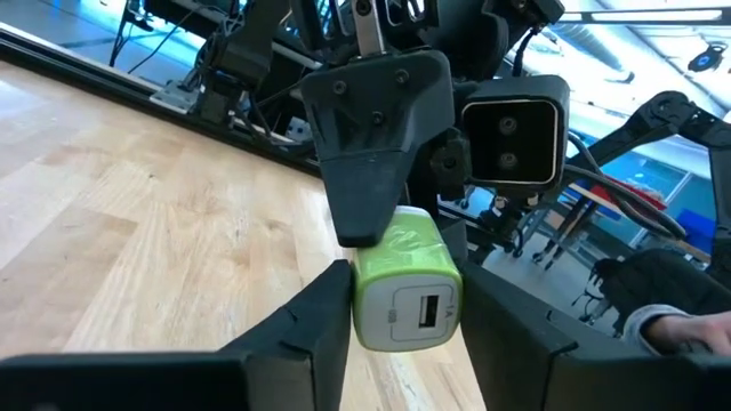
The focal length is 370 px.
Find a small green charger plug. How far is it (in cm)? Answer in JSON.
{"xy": [407, 301], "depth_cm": 9.0}
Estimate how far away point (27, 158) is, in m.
0.303
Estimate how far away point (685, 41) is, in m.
3.431
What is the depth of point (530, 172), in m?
0.187
